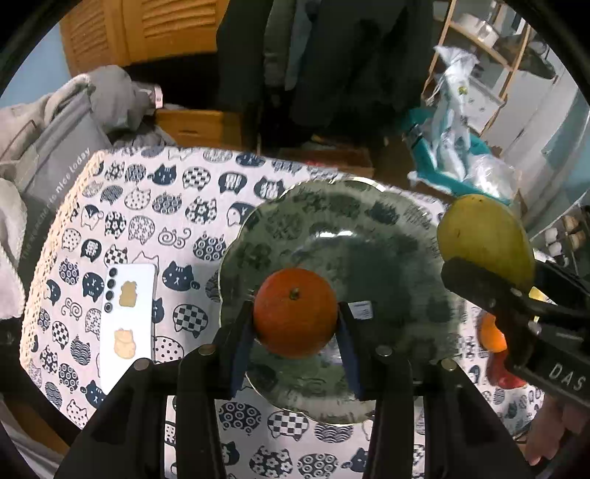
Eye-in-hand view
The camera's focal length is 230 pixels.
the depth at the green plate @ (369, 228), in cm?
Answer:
27.7
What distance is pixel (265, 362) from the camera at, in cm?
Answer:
20.7
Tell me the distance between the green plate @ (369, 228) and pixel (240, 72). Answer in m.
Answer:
0.426
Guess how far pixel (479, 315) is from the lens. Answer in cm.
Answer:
24.4
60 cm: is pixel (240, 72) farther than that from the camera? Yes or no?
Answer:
no
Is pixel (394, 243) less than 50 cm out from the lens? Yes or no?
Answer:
yes
